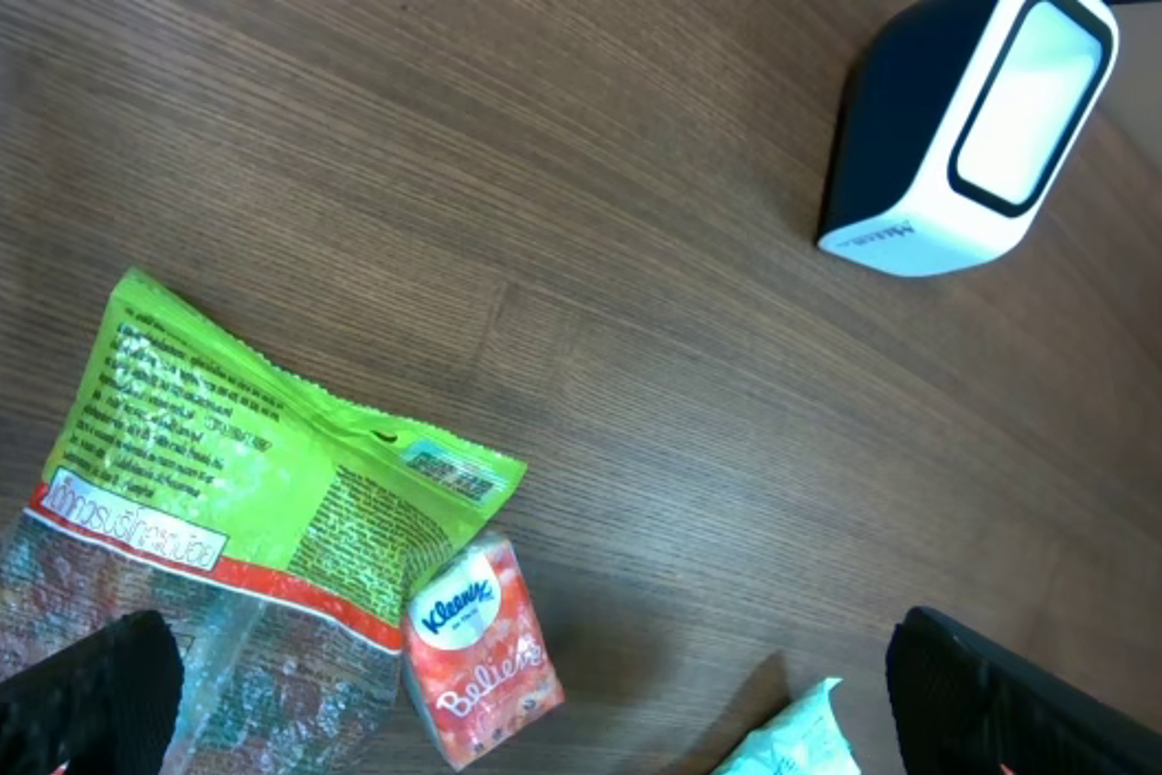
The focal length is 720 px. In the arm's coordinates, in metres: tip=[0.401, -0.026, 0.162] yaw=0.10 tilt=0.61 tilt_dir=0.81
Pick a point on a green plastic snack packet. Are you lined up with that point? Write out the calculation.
Green plastic snack packet: at (251, 506)
Going straight down, the gripper lands at: (324, 475)
Gap right in the picture ≈ -0.021 m
Gap up in the picture ≈ -0.008 m
Picture right, in the arm's axes = (cos(yaw), sin(yaw)) = (cos(0.10), sin(0.10)) = (0.995, 0.100)
Picture up, in the arm's axes = (-sin(yaw), cos(yaw)) = (-0.100, 0.995)
Move = gap right × picture right + gap up × picture up = -0.021 × (0.995, 0.100) + (-0.008) × (-0.100, 0.995) = (-0.020, -0.010) m
Target = tip + move = (0.401, -0.026) + (-0.020, -0.010) = (0.381, -0.036) m
Length of the move = √((-0.020)² + (-0.010)²) = 0.022 m
Lined up (within 0.02 m)? 0.022 ≥ 0.02, so no
